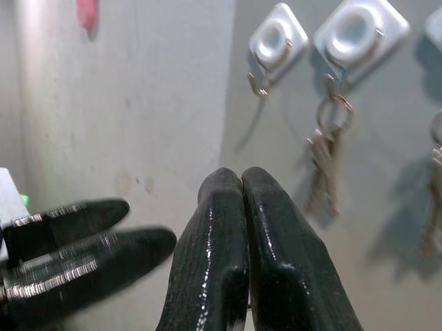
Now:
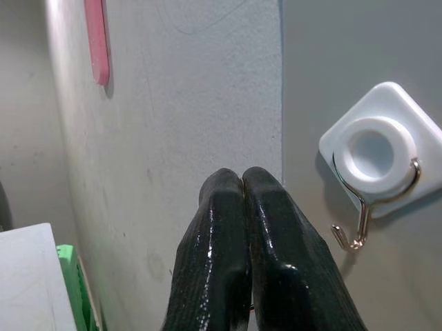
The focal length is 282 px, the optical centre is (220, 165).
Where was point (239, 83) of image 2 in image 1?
[210, 14]
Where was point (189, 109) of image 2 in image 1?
[170, 39]
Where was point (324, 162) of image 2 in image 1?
[253, 54]
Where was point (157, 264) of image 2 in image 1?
[126, 180]
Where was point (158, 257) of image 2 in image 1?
[127, 173]
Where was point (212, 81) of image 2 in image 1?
[191, 14]
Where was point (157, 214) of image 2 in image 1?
[130, 134]
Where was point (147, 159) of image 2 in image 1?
[126, 89]
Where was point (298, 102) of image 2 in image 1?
[243, 21]
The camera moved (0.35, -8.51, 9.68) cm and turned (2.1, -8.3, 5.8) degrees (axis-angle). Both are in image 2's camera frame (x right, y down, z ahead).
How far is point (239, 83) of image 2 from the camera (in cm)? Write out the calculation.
In image 1: (210, 14)
Lens distortion: small
With the camera's turn undone = (210, 14) rotated by (-2.1, 8.3, -5.8) degrees = (236, 27)
Shift in y = 27 - 83 = -56 px
Pixels from centre = 27 - 165 = -138 px
Depth = (focal length * move down - pixels from centre * move ahead) / shift = (282 * (-8.51) - (-138) * 9.68) / (-56) = (-2399.82 - (-1335.84)) / (-56) = -1063.98 / (-56) = 19.0 cm
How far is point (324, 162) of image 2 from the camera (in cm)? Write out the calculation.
In image 1: (253, 54)
Lens distortion: small
With the camera's turn undone = (253, 54) rotated by (-2.1, 8.3, -5.8) degrees = (283, 58)
Shift in y = 58 - 162 = -104 px
Pixels from centre = 58 - 165 = -107 px
Depth = (focal length * move down - pixels from centre * move ahead) / shift = (282 * (-8.51) - (-107) * 9.68) / (-104) = (-2399.82 - (-1035.76)) / (-104) = -1364.06 / (-104) = 13.1 cm
